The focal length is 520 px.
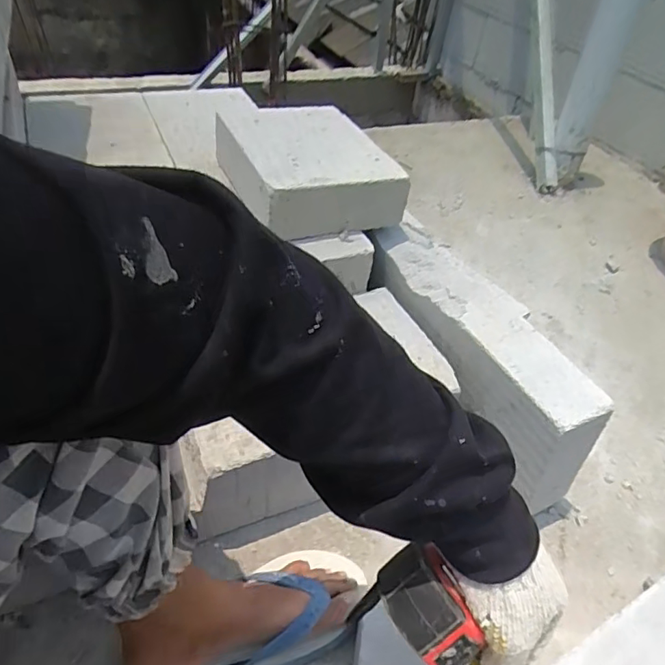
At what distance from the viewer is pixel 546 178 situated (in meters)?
1.27

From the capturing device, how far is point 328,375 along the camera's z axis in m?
0.22

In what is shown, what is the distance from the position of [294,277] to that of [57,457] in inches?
6.65

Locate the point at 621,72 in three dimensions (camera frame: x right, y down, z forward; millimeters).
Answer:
(750, -676, 1356)

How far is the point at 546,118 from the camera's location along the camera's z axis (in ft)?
4.12

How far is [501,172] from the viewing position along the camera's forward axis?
1.31 metres

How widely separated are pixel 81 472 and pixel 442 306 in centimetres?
47.0

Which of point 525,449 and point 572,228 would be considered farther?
point 572,228

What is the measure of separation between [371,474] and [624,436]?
0.68 metres

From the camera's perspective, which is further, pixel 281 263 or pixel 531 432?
pixel 531 432

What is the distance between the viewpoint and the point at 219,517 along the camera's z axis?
0.58 m

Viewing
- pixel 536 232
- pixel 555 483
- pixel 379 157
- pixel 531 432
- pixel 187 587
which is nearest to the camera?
pixel 187 587

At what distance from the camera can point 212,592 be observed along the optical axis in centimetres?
45.3

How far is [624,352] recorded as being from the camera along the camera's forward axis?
92.2 cm

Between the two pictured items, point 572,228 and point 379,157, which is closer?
point 379,157

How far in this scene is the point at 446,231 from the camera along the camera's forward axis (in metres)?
1.14

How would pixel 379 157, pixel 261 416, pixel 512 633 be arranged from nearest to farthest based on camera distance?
pixel 261 416, pixel 512 633, pixel 379 157

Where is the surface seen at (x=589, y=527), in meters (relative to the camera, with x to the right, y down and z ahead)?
(0.327, 0.248, 0.669)

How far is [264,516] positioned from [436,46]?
197.3 cm

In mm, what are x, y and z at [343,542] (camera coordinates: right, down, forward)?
(13, 249, 624)

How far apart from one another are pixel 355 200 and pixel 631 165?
3.646ft

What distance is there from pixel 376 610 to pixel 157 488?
0.803ft

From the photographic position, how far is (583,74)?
3.753 feet
